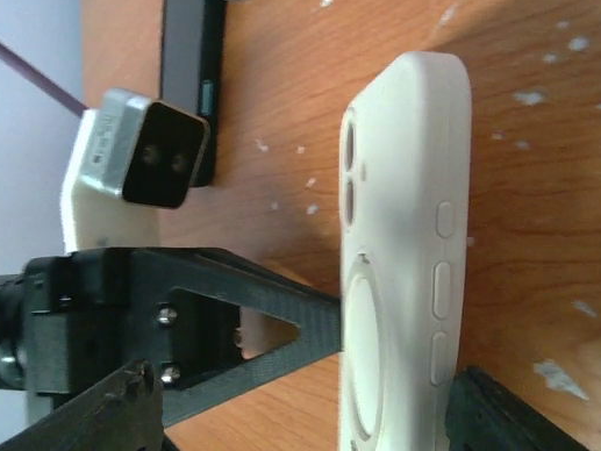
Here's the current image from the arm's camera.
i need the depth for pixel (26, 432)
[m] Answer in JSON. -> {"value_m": 0.063}
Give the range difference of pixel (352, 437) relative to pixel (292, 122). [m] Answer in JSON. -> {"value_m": -0.073}
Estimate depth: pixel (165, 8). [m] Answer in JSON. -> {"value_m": 0.297}
